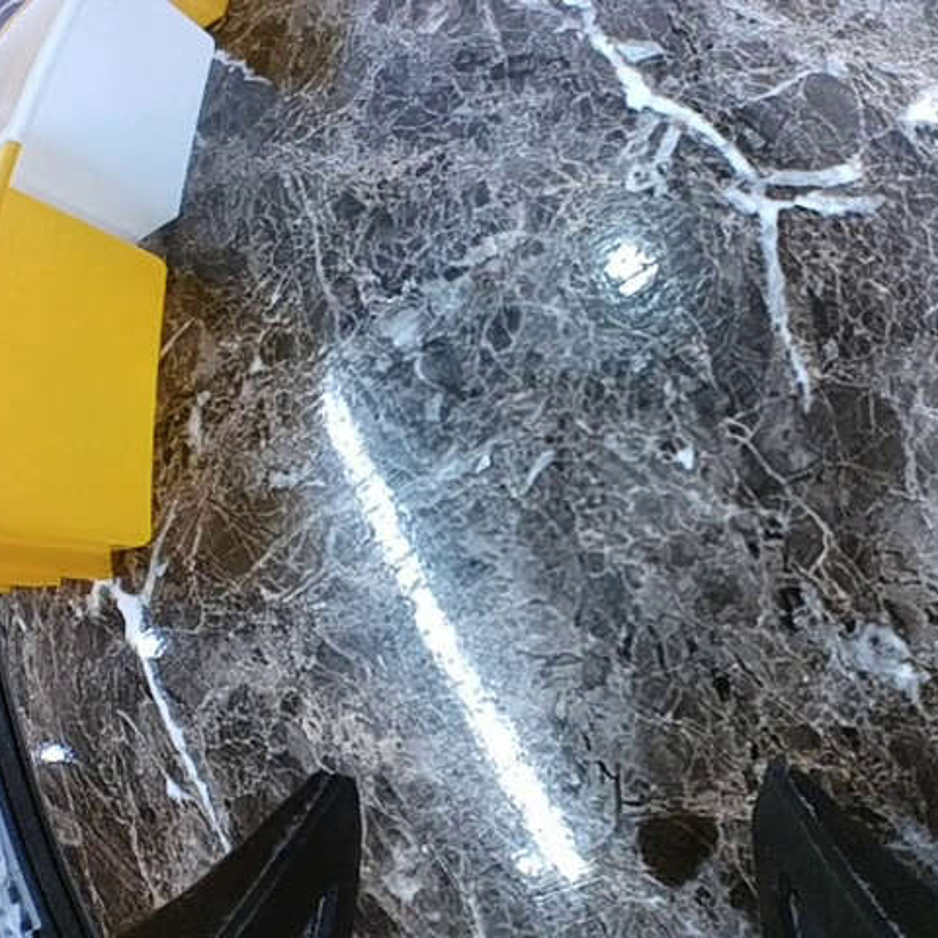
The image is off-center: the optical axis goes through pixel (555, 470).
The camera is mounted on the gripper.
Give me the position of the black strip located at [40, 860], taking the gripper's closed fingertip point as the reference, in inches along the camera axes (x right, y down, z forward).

(-8.9, 4.7, 4.1)

